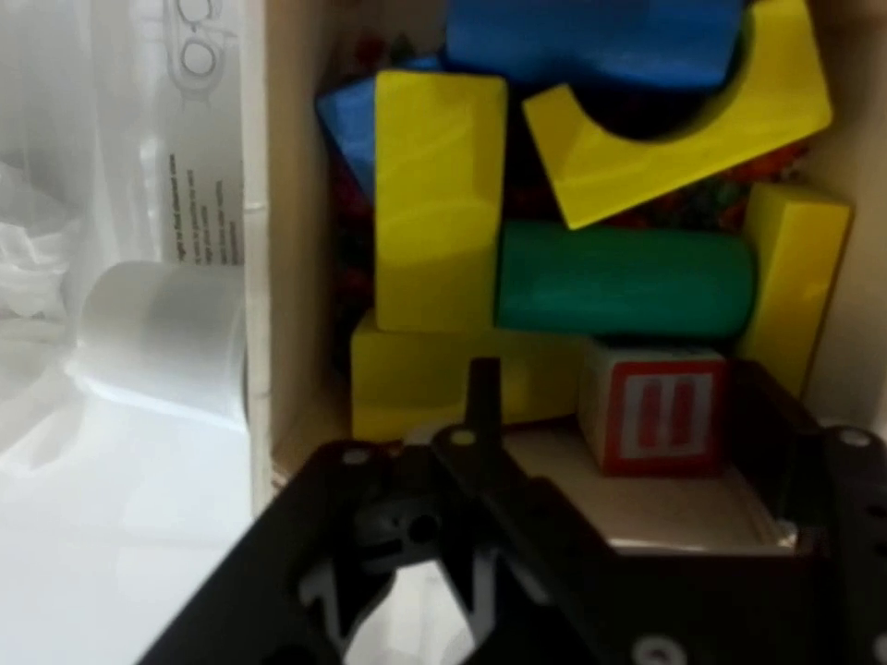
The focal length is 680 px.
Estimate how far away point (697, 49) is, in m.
0.139
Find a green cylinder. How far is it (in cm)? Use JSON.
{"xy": [625, 281], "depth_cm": 15.6}
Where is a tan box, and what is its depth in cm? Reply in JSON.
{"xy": [258, 305], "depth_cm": 13.1}
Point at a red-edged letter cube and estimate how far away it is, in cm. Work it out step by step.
Position in the image: (663, 416)
Edge pixels: (578, 408), (724, 415)
Apparent size = sqrt((724 - 578)^2 + (415 - 408)^2) = 146 px
Physical size ≈ 3.4 cm
Depth = focal length * physical size / apparent size = 680 * 3.4 / 146 = 15.8 cm
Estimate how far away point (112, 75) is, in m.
0.192
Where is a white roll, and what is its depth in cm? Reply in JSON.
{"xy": [163, 337], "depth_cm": 16.3}
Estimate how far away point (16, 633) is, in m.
0.245
